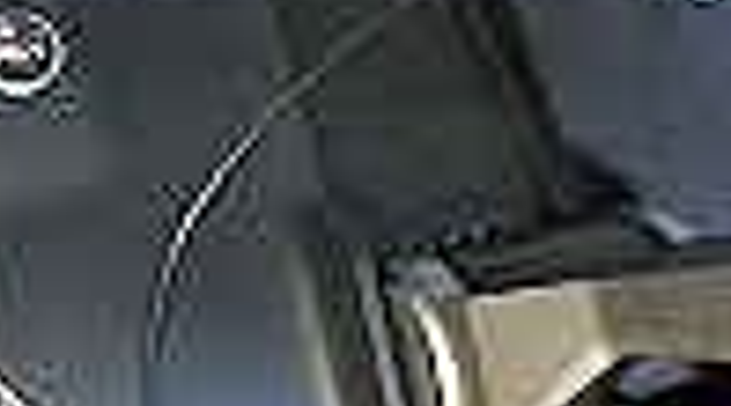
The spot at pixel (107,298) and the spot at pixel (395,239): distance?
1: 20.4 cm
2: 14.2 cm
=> 1: 20.4 cm
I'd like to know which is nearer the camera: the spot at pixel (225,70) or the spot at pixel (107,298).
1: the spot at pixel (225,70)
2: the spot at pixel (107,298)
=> 2: the spot at pixel (107,298)
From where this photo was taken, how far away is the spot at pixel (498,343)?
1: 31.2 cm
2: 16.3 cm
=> 1: 31.2 cm
